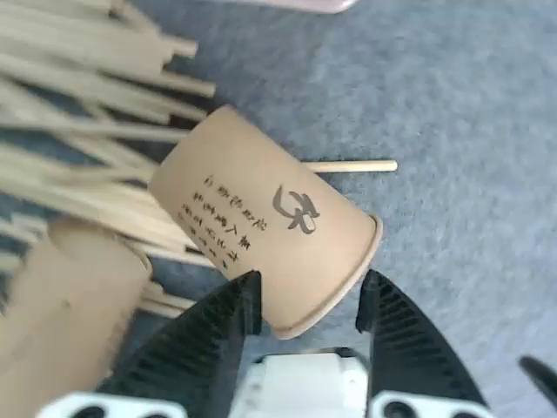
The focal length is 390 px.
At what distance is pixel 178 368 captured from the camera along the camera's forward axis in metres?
0.086

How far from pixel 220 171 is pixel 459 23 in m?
0.144

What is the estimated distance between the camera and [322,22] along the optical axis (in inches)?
7.86

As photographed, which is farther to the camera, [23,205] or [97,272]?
[23,205]

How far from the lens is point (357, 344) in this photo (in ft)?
0.765

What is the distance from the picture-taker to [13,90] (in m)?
0.210

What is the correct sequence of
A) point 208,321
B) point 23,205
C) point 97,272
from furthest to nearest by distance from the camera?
point 23,205, point 97,272, point 208,321

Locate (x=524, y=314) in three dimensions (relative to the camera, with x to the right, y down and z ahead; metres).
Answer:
(0.135, 0.061, 0.227)

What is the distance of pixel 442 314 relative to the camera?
0.751ft

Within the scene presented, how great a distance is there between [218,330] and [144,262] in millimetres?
133

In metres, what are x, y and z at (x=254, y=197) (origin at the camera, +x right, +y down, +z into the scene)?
(-0.013, -0.005, 0.145)

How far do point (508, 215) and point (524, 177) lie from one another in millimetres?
22

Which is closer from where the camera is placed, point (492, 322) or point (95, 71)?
point (95, 71)

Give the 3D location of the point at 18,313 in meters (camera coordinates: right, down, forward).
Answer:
(-0.116, 0.045, 0.168)

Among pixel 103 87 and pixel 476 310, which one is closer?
pixel 103 87

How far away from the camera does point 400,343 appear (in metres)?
0.094

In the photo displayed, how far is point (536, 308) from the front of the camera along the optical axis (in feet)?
0.740

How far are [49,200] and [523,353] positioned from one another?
0.941ft

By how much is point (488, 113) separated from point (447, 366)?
0.162 m

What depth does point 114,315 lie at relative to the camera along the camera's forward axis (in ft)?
0.608

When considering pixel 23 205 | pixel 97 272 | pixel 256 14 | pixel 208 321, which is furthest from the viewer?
pixel 23 205

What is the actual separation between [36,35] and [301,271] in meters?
0.183

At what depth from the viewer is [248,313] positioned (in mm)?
116
